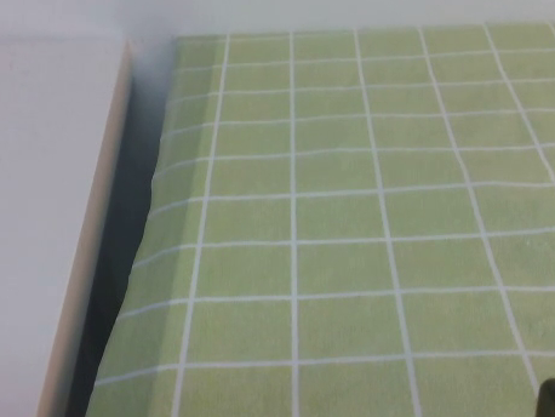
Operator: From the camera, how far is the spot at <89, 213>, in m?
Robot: 0.427m
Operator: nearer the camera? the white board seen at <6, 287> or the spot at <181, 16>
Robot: The white board seen at <6, 287>
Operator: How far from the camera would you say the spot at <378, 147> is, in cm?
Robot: 45.3cm
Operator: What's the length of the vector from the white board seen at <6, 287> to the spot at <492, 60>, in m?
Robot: 0.370m
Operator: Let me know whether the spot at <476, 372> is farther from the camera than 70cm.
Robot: No
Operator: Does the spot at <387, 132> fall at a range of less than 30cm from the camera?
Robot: No
